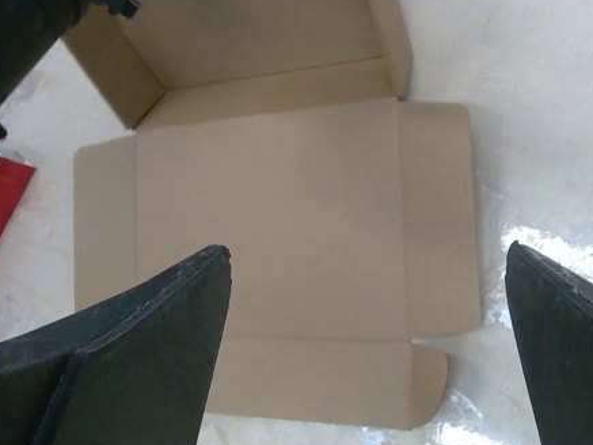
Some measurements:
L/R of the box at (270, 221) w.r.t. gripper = left
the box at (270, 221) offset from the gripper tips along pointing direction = 7.0 inches
